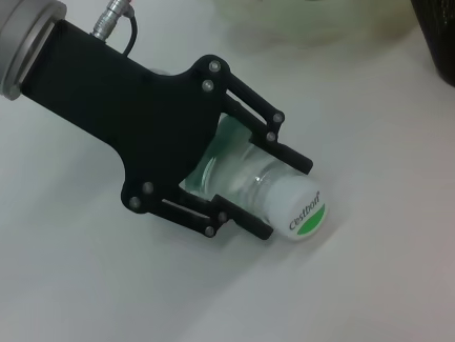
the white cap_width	3.0 centimetres.
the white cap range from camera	32.3 centimetres.
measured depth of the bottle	33.6 centimetres.
